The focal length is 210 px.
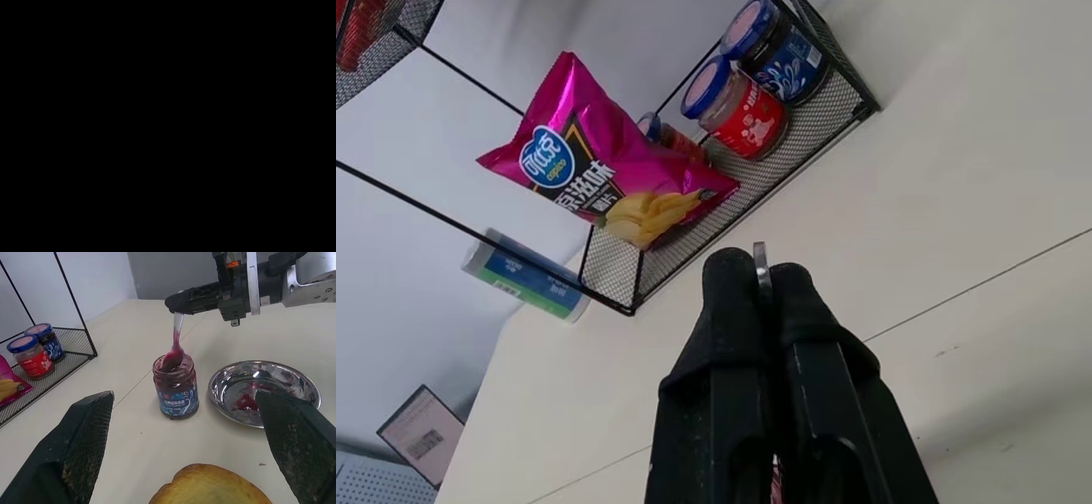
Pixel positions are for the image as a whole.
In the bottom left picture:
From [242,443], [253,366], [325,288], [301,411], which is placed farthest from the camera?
[253,366]

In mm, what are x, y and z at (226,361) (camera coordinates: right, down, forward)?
(108, -34, 384)

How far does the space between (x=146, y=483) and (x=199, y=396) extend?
148 mm

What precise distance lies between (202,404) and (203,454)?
81 millimetres

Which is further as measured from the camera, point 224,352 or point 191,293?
point 224,352

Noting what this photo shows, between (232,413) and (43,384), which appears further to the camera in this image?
(43,384)

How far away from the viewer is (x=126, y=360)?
44.9 centimetres

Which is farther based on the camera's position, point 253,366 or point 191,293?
point 253,366

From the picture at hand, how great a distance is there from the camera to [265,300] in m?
0.219

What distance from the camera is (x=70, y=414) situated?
0.071m

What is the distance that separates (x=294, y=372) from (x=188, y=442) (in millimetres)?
174

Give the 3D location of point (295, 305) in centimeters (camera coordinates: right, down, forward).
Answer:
(13.3, -7.8, 21.5)

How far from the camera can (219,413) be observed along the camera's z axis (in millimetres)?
286

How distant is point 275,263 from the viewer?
0.197 meters

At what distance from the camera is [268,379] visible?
30.8 centimetres

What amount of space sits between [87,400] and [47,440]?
0.022m

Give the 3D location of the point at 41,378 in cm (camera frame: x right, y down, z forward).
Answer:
(-27.0, -0.3, 44.1)

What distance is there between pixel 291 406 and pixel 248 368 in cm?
26.3

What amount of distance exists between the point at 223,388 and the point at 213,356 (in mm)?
112

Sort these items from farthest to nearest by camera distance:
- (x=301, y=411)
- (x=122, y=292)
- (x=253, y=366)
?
(x=122, y=292) > (x=253, y=366) > (x=301, y=411)

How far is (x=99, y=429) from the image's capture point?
0.081 m

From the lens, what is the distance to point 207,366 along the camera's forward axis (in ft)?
1.246

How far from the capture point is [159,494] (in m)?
0.195
